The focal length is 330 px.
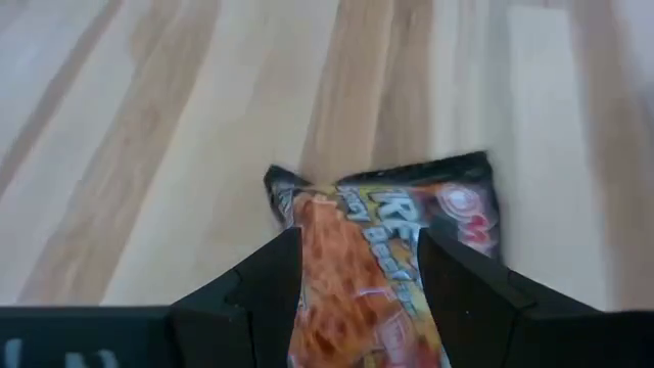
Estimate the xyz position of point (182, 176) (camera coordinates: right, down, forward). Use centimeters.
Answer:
(-9.4, -0.6, 20.7)

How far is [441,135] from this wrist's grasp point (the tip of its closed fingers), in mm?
129

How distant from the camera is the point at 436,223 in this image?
7.15 inches

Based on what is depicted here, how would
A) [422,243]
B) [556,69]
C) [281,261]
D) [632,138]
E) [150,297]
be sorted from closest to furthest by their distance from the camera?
[281,261] < [422,243] < [150,297] < [632,138] < [556,69]

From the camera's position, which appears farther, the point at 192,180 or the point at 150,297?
the point at 192,180

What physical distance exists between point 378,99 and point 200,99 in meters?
0.122

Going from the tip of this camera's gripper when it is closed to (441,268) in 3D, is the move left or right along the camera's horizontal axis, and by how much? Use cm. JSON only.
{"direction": "right", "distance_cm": 1.9}

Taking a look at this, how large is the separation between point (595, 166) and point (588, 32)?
110 mm

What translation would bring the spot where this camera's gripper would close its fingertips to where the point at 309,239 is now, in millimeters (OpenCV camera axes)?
(-22, 9, 62)

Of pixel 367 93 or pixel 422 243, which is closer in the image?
pixel 422 243

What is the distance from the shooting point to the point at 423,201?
188 millimetres

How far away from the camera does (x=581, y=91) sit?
0.219m

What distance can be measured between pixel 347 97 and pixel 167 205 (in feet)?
0.441

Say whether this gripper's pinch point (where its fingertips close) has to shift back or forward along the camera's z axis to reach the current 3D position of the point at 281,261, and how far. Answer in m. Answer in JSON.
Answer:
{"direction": "back", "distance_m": 0.031}

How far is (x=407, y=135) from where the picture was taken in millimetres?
212

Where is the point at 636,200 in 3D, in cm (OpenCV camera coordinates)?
(17.6, 0.9, 19.0)

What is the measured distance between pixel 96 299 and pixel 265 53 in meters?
0.189

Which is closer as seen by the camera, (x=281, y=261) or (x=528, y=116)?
(x=281, y=261)

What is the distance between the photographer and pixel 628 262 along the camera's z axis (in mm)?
177

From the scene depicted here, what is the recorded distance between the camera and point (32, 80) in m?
0.241

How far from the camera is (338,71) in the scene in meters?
0.234

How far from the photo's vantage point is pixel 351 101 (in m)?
0.224

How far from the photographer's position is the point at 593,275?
17.5 cm

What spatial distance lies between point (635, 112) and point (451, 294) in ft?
0.730

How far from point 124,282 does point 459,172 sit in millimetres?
203

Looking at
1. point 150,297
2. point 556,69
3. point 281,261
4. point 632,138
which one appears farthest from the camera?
point 556,69

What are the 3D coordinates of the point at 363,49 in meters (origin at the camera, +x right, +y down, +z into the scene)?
(0.023, -0.099, 0.240)
